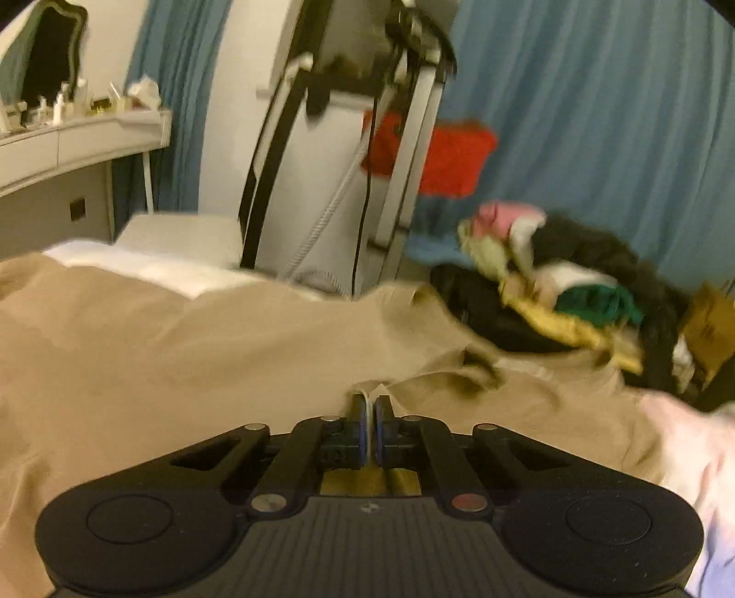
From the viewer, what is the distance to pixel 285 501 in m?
0.060

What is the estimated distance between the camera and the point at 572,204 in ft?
3.490

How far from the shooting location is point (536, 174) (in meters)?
1.037

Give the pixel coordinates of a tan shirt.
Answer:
(193, 350)

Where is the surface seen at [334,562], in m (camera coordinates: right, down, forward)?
(-0.006, 0.039, 0.045)

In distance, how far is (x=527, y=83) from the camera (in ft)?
2.820

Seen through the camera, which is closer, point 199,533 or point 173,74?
point 199,533

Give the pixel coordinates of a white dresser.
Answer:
(78, 143)

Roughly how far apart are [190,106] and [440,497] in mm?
1485

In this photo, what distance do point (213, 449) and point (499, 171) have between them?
4.019ft

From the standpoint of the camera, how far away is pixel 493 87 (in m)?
0.876

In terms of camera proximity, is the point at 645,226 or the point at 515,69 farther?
the point at 645,226

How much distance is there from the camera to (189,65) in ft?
3.138

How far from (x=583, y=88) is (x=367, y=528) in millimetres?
1348

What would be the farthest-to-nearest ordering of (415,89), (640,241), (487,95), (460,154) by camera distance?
(640,241) → (487,95) → (460,154) → (415,89)

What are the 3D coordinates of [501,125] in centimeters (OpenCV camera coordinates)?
(44.2, -66.3, 96.7)

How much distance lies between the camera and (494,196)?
105.5cm

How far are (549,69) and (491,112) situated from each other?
0.929ft

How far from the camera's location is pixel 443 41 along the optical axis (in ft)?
1.589
